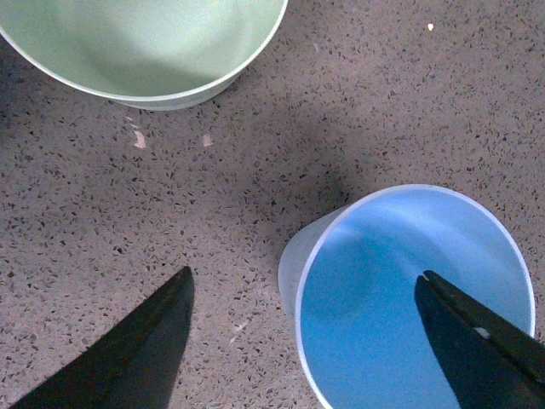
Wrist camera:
The mint-green bowl at pixel (145, 42) lies roughly 14.2 centimetres from the fingertips.
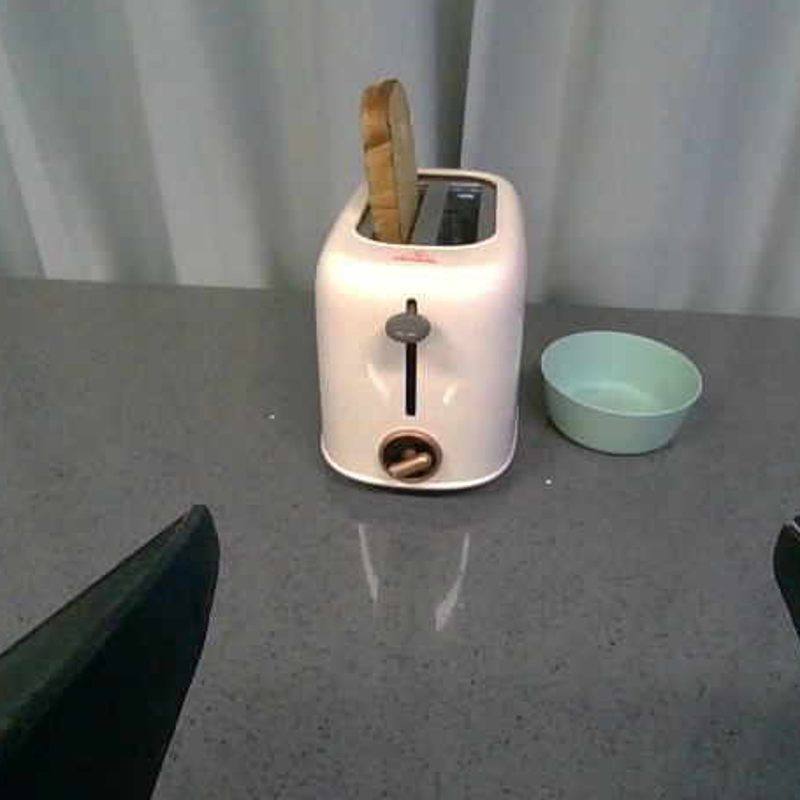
The toast slice at pixel (385, 157) lies roughly 36.3 centimetres from the fingertips.
